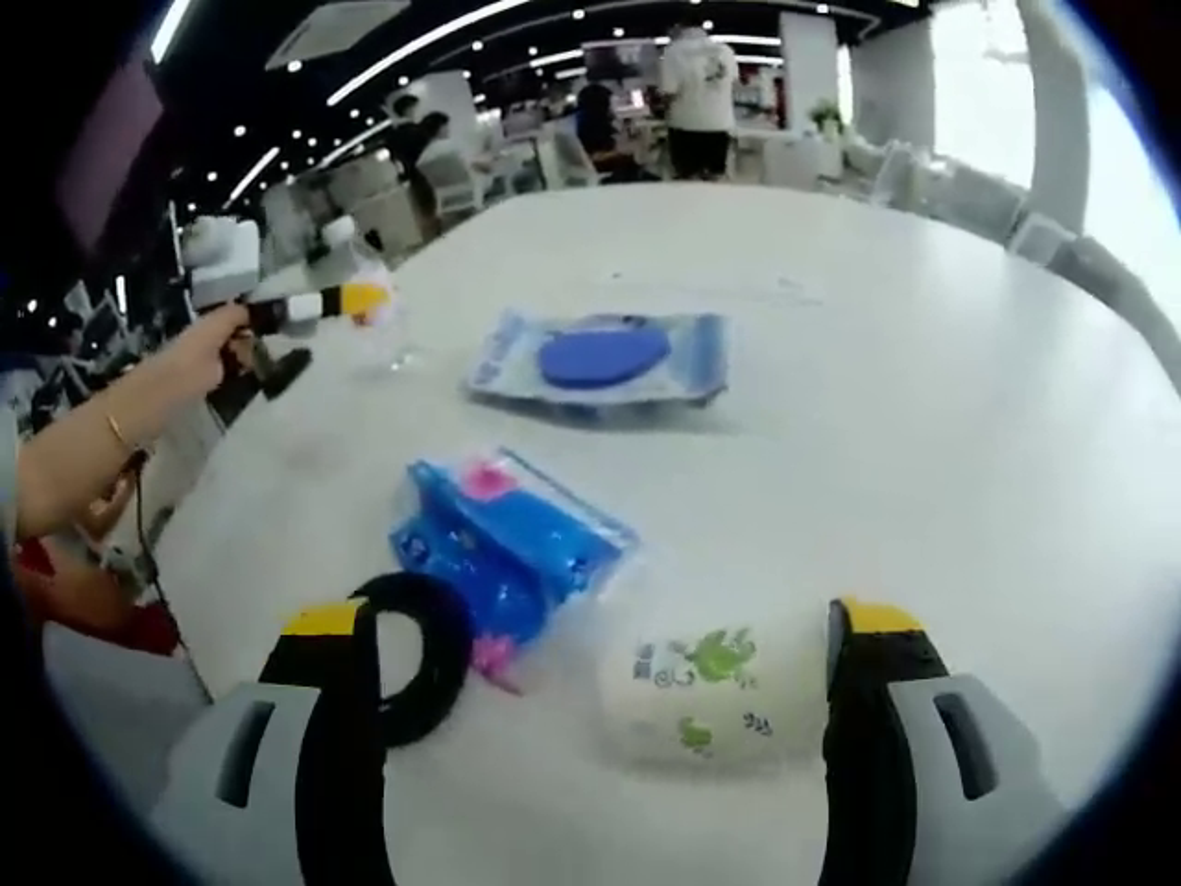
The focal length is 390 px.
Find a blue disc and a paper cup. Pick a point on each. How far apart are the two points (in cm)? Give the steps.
Blue disc: pixel (584, 359), depth ≈ 30.6 cm
Paper cup: pixel (724, 696), depth ≈ 14.2 cm
Gap in the image plane ≈ 19.2 cm
Depth gap = 30.6 − 14.2 = 16.4 cm
Straight-line distance = √(gap in the image plane² + depth gap²) = √(19.2² + 16.4²) = 25.3 cm
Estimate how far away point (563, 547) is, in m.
0.184
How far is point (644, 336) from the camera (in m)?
0.311
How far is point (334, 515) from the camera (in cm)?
25.2
